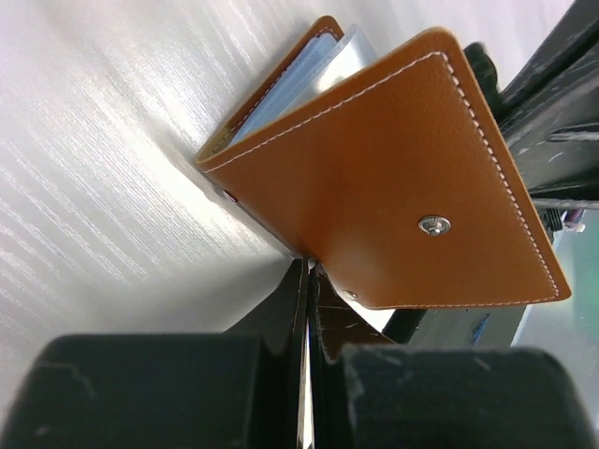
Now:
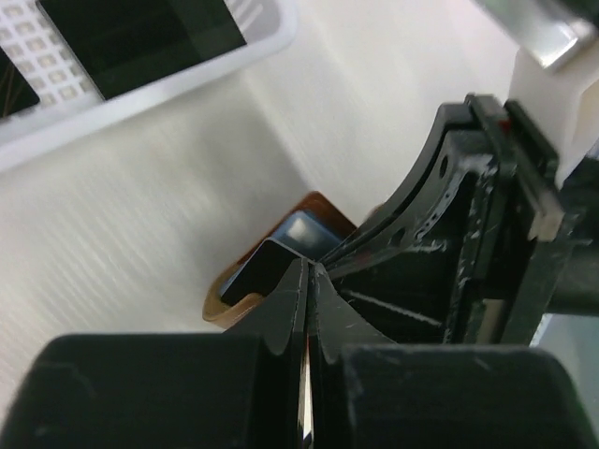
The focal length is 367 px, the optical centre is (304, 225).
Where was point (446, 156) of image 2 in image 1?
moved
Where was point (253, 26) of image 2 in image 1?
out of view
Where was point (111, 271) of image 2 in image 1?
[29, 186]
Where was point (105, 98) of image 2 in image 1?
out of view
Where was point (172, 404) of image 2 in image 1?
on the gripper
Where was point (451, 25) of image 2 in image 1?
out of view
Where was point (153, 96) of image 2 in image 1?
out of view
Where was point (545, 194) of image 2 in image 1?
out of view
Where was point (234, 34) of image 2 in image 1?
out of view
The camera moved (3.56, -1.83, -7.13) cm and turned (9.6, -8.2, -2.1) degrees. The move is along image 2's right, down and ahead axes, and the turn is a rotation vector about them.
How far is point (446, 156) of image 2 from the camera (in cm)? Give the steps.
Match in image 1: it moved, so can't triangulate
Depth by eye ≈ 12.0 cm
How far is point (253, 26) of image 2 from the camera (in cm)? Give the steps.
Match in image 1: out of view, so can't triangulate
Depth by eye ≈ 20.3 cm
